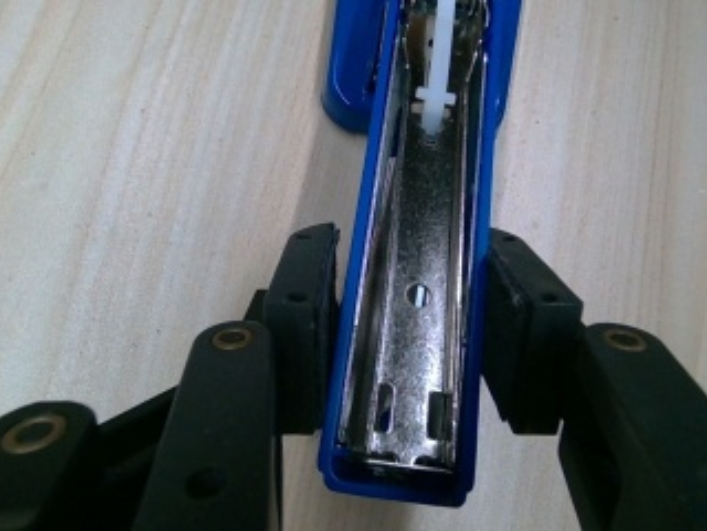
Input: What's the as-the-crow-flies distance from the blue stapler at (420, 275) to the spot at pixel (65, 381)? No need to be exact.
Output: 88 millimeters
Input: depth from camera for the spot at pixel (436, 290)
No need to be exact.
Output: 86 millimeters
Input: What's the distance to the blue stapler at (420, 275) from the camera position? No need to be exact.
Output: 87 millimeters
